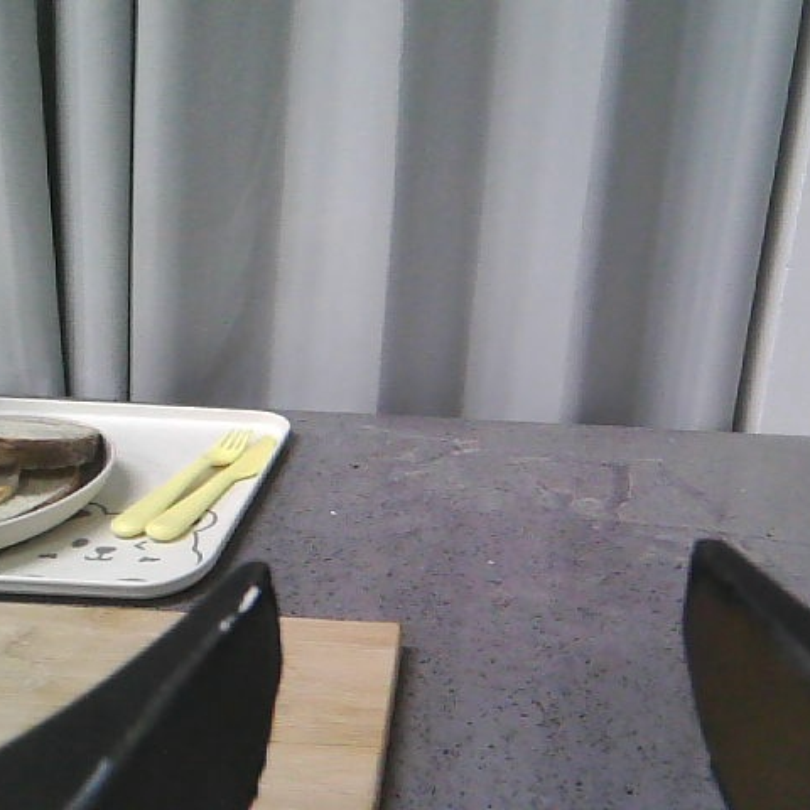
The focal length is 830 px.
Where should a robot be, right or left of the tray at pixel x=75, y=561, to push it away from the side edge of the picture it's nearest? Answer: left
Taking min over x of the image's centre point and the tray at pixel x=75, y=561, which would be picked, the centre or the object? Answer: the object
